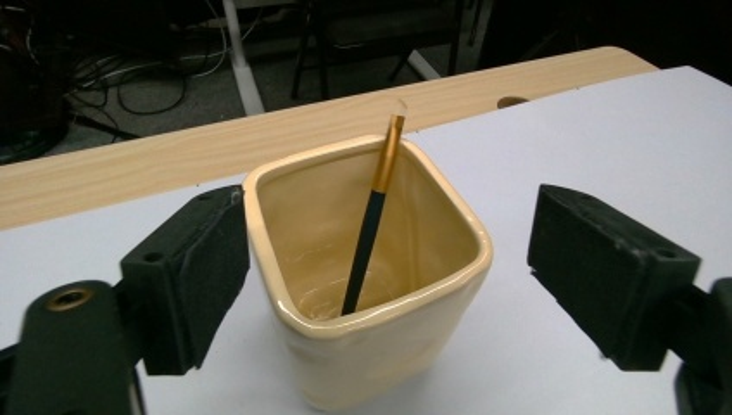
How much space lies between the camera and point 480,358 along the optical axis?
22.1 centimetres

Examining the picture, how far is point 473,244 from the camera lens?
14.1 cm

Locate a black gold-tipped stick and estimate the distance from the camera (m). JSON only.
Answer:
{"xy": [372, 227], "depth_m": 0.174}

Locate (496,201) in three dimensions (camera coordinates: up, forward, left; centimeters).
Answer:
(0.5, 30.2, -10.5)

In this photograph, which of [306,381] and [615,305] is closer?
[615,305]

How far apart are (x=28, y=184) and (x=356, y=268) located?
1.041 ft

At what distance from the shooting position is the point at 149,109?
1.371m

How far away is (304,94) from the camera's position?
146.2cm

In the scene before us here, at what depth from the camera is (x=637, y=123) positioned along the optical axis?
0.379 metres

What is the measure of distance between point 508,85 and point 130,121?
52.83 inches

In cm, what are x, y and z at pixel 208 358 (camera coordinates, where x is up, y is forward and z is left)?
(-8.7, 21.3, 9.0)

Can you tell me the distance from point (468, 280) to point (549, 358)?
13.7cm

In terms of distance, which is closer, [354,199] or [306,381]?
[306,381]

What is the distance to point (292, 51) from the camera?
1.700 meters

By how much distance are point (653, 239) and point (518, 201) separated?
24.0cm

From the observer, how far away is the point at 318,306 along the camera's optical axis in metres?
0.230

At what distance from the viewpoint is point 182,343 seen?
0.071m

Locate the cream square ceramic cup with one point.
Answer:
(372, 286)

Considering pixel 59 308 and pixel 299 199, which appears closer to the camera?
pixel 59 308
